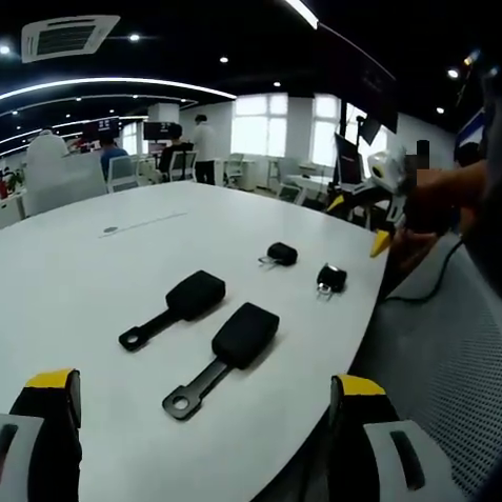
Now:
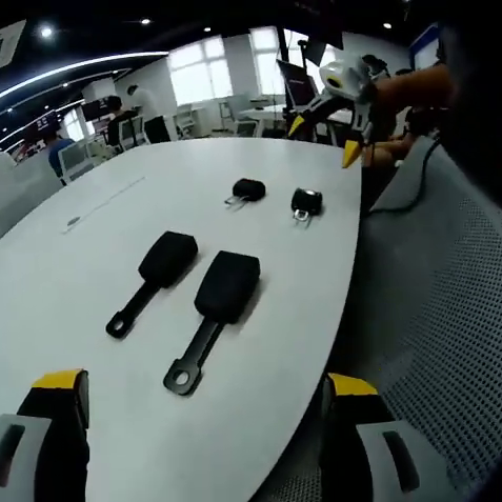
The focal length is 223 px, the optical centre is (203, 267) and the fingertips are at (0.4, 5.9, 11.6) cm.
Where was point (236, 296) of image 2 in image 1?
[251, 345]
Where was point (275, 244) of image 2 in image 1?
[296, 309]
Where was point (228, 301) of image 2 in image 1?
[243, 348]
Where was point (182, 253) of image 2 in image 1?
[210, 294]
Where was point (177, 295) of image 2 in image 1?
[196, 329]
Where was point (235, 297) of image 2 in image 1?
[249, 346]
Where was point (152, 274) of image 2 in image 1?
[176, 304]
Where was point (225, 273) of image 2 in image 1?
[246, 322]
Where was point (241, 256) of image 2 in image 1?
[264, 311]
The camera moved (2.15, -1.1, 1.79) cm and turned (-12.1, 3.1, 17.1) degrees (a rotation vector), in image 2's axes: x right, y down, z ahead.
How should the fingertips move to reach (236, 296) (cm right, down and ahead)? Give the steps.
In image 1: (251, 345)
Lens distortion: too large to triangulate
Depth ≈ 21.0 cm
Right of the camera = (x - centre x) × depth / focal length = (236 - 203) × 21.0 / 223 = 3.1 cm
Down from the camera = (y - centre y) × depth / focal length = (296 - 267) × 21.0 / 223 = 2.7 cm
From the fingertips = (right, down, depth) - fingertips = (3.1, 2.7, 21.0) - (0.4, 5.9, 11.6) = (2.7, -3.2, 9.4) cm
Between the fingers? no
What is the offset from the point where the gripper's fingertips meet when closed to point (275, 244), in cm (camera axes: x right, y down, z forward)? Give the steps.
In image 1: (296, 309)
Lens distortion: small
Corrected for the turn = (296, 309) rotated by (12.1, -3.1, -17.1) degrees = (283, 235)
Shift in y = 235 - 244 = -9 px, too small to triangulate
Depth ≈ 28.6 cm
Right of the camera ≈ 9.5 cm
Down from the camera ≈ -3.0 cm
From the fingertips = (right, down, depth) - fingertips = (9.5, -3.0, 28.6) - (0.4, 5.9, 11.6) = (9.1, -8.9, 17.0) cm
Between the fingers? no
